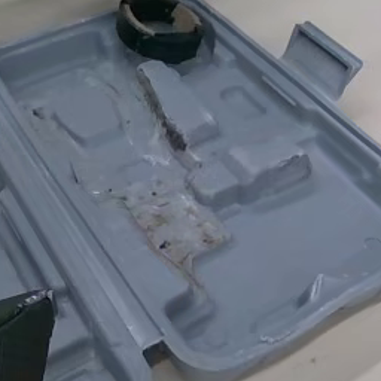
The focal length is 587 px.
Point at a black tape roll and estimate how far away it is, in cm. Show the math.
Position in the image: (161, 44)
Opposite edges: (117, 15), (203, 41)
Apparent size = √((203 - 117)² + (41 - 15)²) = 90 px
True size ≈ 4.4 cm
Distance = focal length · true size / apparent size = 587 · 4.4 / 90 = 28.7 cm
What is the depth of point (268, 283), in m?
0.228
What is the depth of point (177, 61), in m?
0.296
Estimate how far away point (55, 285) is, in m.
0.206
